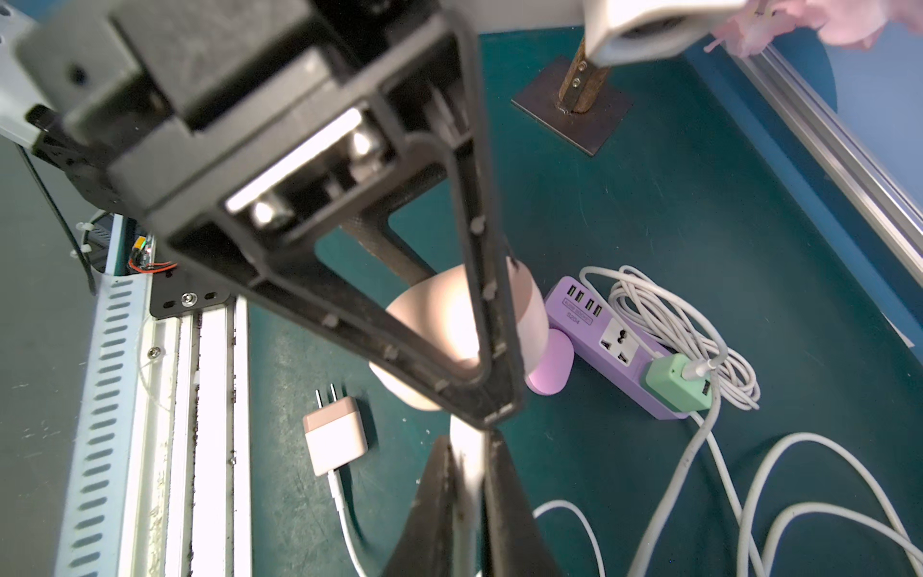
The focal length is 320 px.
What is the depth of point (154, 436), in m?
0.277
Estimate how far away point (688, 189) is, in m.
0.454
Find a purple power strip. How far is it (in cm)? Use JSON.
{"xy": [607, 347], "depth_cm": 32.0}
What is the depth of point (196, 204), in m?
0.052
